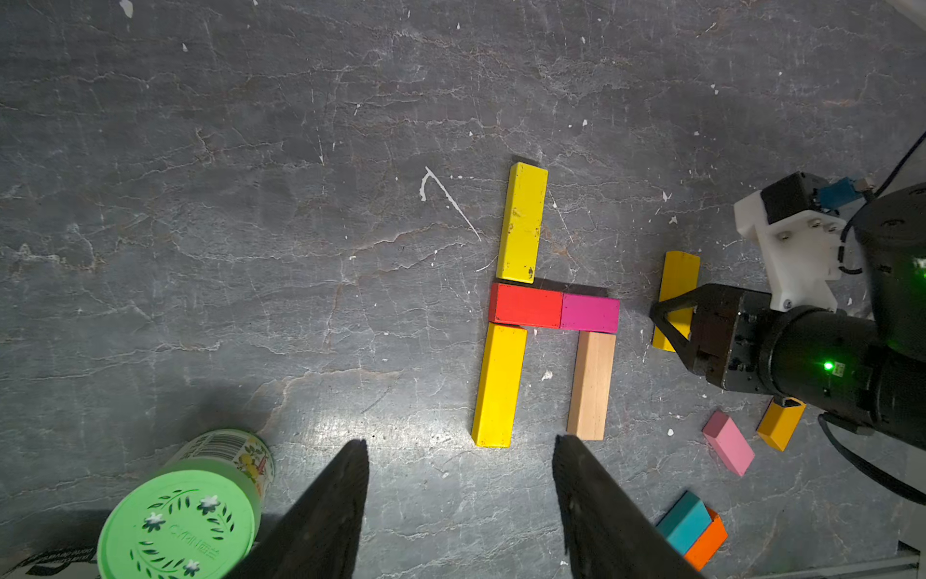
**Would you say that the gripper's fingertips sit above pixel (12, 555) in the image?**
Yes

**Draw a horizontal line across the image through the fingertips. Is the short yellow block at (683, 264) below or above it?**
Above

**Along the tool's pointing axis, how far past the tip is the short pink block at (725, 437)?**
162 mm

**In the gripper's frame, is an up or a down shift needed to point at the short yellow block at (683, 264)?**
Down

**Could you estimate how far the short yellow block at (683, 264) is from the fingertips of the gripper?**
310 mm

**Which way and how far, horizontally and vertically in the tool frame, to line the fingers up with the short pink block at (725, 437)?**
Right by 268 mm, down by 195 mm

